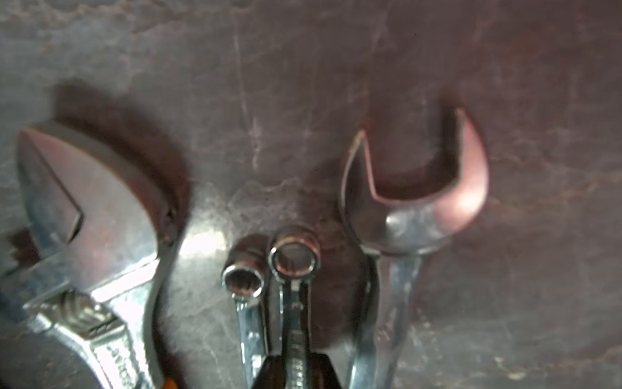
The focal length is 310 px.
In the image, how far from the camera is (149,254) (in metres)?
0.071

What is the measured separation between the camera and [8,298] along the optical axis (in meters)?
0.075

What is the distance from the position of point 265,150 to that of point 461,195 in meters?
0.049

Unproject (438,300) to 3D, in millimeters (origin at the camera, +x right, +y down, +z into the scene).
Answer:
(39, 30, 96)

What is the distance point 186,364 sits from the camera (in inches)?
4.12

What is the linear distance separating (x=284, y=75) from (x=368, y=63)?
0.019 metres

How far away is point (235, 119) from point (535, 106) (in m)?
0.069

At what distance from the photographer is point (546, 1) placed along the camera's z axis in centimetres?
6.6

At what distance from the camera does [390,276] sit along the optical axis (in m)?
0.088

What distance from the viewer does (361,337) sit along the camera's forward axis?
0.324ft

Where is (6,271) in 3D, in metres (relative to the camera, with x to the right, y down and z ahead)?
(-0.093, 0.022, 0.088)

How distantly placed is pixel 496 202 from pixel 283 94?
0.198 ft

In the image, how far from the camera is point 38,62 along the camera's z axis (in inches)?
2.60

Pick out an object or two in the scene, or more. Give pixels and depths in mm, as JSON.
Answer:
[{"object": "adjustable wrench", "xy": [96, 234], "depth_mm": 69}, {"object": "open-end wrench", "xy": [404, 215], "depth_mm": 79}]

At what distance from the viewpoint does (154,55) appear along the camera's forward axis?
66 millimetres

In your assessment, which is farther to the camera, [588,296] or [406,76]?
[588,296]
